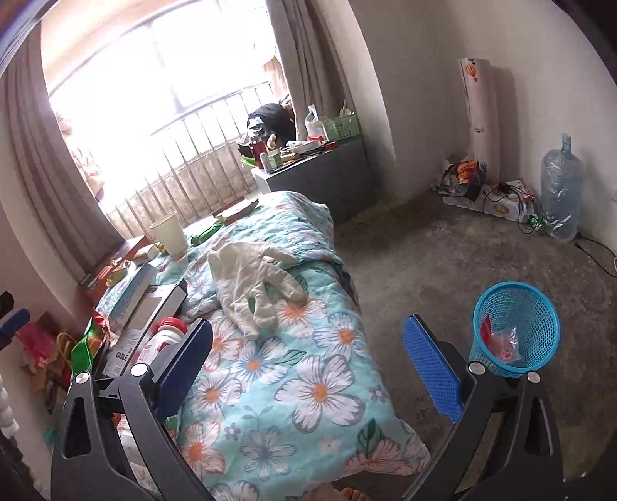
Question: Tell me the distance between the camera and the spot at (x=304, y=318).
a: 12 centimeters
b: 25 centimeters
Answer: b

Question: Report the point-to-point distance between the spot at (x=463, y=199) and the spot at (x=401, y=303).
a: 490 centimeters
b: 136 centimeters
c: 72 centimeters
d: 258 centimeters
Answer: c

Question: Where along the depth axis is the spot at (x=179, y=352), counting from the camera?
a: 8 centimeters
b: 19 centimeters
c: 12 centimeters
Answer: a

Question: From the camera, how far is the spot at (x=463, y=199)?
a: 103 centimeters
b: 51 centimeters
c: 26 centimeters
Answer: a

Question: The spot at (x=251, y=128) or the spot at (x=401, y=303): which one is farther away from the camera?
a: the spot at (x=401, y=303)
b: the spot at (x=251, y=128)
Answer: b

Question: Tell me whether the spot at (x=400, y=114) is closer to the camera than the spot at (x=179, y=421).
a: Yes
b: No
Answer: b

